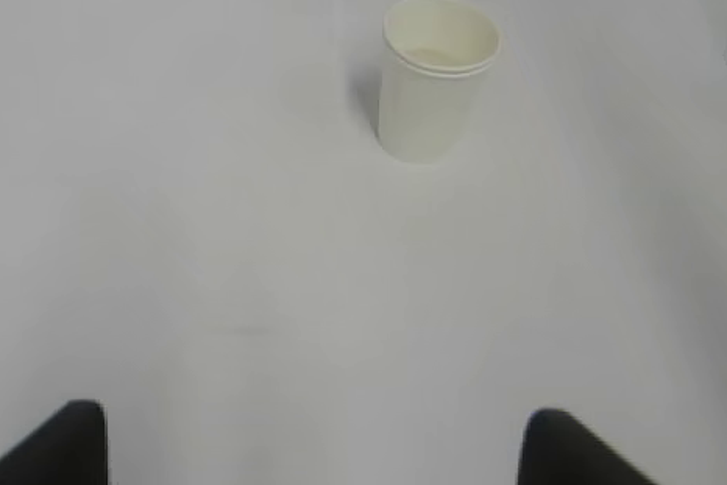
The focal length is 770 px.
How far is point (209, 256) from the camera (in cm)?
43.1
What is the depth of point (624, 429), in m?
0.379
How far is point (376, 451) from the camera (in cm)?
36.1
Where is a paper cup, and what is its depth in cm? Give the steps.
Position in the image: (440, 42)
Edges: (382, 76), (479, 82)
Apparent size = sqrt((479 - 382)^2 + (82 - 76)^2) = 97 px
Real size: about 5.6 cm
Depth = focal length * real size / apparent size = 770 * 5.6 / 97 = 44.5 cm
